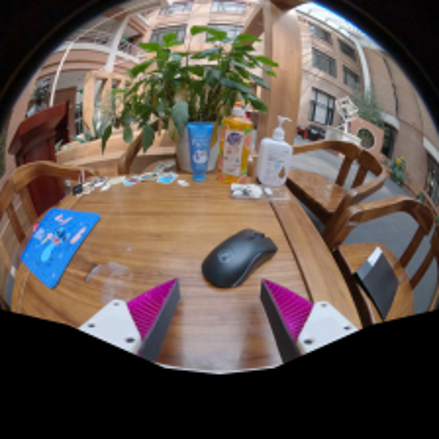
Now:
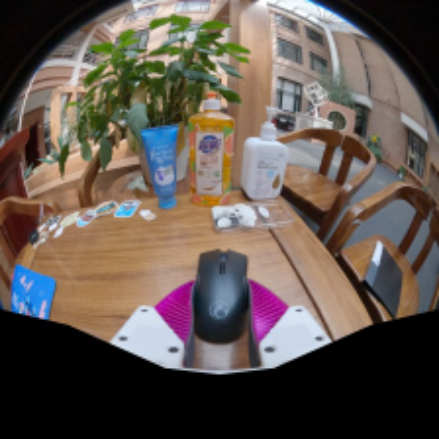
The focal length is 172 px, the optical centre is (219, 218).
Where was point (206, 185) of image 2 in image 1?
[229, 167]
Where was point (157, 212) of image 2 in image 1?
[190, 182]
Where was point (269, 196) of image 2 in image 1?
[276, 184]
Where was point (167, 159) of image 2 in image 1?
[203, 145]
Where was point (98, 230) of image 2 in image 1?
[143, 188]
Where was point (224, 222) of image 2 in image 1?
[238, 193]
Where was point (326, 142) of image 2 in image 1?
[344, 154]
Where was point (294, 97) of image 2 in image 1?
[327, 109]
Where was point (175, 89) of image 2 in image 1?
[212, 93]
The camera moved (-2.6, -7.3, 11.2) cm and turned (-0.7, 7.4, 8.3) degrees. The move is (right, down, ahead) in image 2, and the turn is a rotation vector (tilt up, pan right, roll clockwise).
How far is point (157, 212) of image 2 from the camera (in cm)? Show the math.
Match in image 1: (190, 182)
Lens distortion: small
Without the rotation = (190, 182) rotated by (0.7, -7.4, -8.3) degrees = (161, 185)
Parallax in y = 185 − 212 = -27 px
Pixels from centre = 185 − 218 = -33 px
Depth = (focal length × move down − pixels from centre × move ahead) / parallax = (172 × (-7.3) − (-33) × 11.2) / (-27) = (-1255.6 − (-369.6)) / (-27) = -886 / (-27) = 32.8 cm
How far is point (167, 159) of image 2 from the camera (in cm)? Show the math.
Match in image 1: (203, 145)
Lens distortion: too large to triangulate
Depth by eye ≈ 28.7 cm
